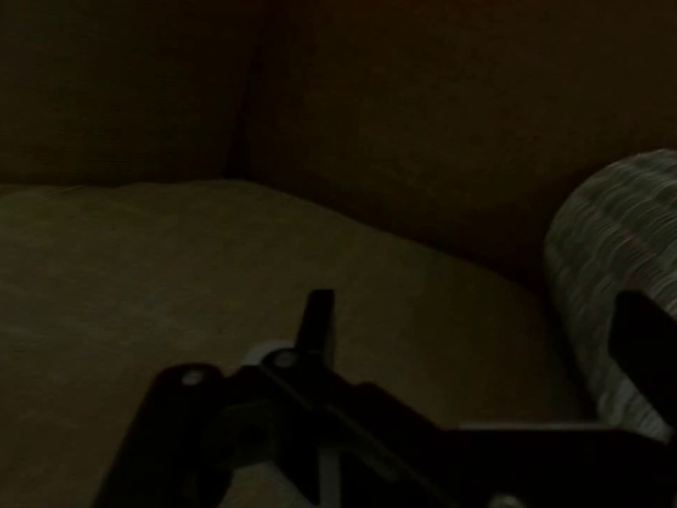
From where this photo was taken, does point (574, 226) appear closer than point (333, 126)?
Yes

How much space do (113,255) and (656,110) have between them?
506 mm

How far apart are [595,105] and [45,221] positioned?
0.517 metres

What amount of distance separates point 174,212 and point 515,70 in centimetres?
36.7

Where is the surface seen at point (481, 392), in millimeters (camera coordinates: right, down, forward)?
(112, 108, 397)

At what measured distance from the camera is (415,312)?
17.85 inches

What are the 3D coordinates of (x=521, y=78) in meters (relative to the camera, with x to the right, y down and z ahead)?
(0.187, -0.179, 0.519)

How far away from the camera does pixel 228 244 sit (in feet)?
1.543

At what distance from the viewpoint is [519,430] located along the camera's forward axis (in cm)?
9.4

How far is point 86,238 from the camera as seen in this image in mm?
447

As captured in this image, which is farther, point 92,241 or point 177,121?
point 177,121

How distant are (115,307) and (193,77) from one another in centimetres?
27.7

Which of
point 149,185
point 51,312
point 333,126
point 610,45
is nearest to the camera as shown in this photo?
point 51,312

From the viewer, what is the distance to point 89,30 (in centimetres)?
46.3

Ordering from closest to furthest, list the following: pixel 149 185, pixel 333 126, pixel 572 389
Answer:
pixel 572 389 < pixel 149 185 < pixel 333 126

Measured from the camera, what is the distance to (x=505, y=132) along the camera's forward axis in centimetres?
53.8

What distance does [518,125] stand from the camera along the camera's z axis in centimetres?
53.1

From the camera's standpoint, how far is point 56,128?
48.4 centimetres

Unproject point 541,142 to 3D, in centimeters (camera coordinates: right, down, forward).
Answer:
(21.1, -11.5, 52.5)

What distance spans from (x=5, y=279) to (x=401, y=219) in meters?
0.386

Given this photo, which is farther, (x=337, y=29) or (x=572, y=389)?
(x=337, y=29)

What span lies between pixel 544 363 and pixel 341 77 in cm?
38.1

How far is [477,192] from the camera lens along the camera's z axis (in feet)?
1.853
